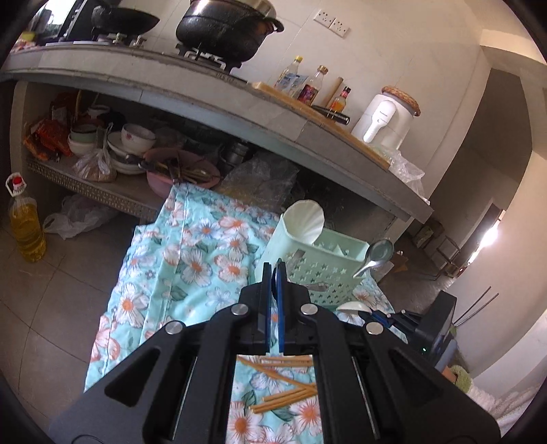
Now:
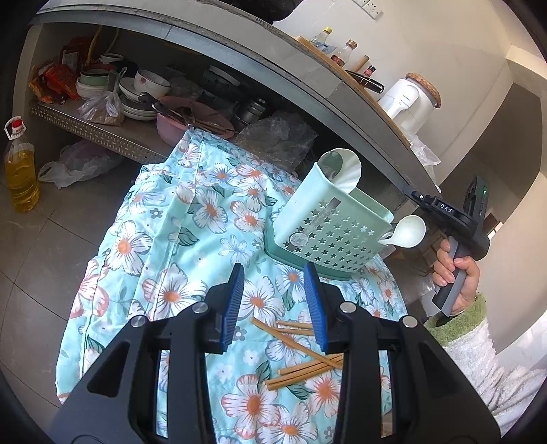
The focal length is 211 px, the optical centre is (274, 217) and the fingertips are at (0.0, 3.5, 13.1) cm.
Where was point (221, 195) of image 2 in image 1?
[205, 251]
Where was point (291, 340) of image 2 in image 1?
[274, 372]
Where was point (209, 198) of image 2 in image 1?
[193, 257]
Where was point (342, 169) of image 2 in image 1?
[305, 219]
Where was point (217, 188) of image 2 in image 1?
[201, 246]
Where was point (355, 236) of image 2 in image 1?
[327, 277]
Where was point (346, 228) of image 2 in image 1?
[317, 272]
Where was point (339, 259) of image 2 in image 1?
[318, 296]
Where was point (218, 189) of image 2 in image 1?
[201, 246]
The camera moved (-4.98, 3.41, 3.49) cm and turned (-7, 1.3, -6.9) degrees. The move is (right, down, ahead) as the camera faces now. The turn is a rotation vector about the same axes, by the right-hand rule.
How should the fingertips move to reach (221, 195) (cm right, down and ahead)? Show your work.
Same point in image 1: (205, 251)
Lens distortion: too large to triangulate
Depth by eye ≈ 30.5 cm
Right of the camera ≈ -7.9 cm
Down from the camera ≈ -3.3 cm
Offset = (right, down, depth) - fingertips = (-7.9, -3.3, 30.5) - (0.0, 3.5, 13.1) = (-7.9, -6.8, 17.4) cm
Would closing now pinch that exact spot? no
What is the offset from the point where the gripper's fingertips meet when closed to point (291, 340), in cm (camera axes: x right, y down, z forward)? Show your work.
Same point in image 1: (274, 372)
Lens distortion: too large to triangulate
Depth by eye ≈ 21.4 cm
Right of the camera ≈ 1.9 cm
Down from the camera ≈ 14.3 cm
Offset = (right, down, depth) - fingertips = (1.9, 14.3, 21.4) - (0.0, 3.5, 13.1) = (1.9, 10.8, 8.3) cm
Would closing now pinch that exact spot? no
